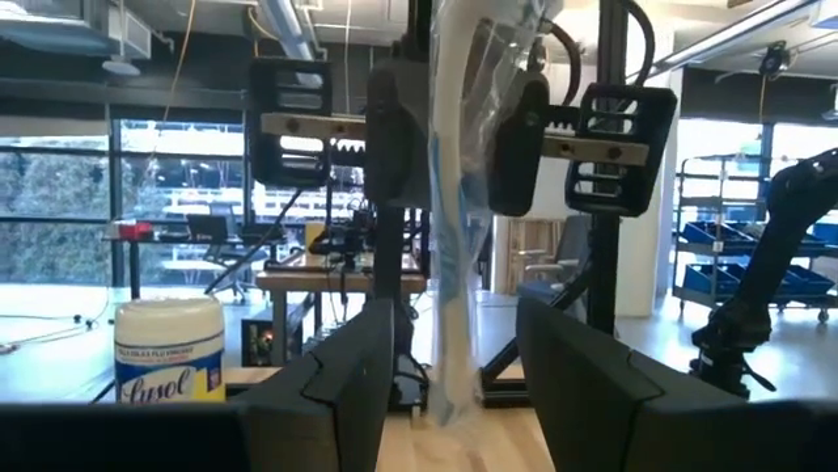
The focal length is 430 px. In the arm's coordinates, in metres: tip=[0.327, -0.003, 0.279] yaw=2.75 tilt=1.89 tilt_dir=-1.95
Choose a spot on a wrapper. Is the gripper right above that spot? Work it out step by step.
Wrapper: pixel (451, 262)
Spot straight below the gripper: (460, 313)
Gap right in the picture: about -0.003 m
Gap up in the picture: about 0.006 m
Picture right, in the arm's axes = (cos(yaw), sin(yaw)) = (cos(2.75), sin(2.75)) = (-0.924, 0.382)
Picture up, in the arm's axes = (-sin(yaw), cos(yaw)) = (-0.382, -0.924)
Move = gap right * picture right + gap up * picture up = -0.003 * (-0.924, 0.382) + 0.006 * (-0.382, -0.924) = (0.000, -0.007) m
Target = tip + move = (0.327, -0.003) + (0.000, -0.007) = (0.327, -0.010) m
Length of the move = sqrt(0.000^2 + (-0.007)^2) = 0.007 m
Lined up (within 0.02 m)? 0.007 < 0.02, so yes
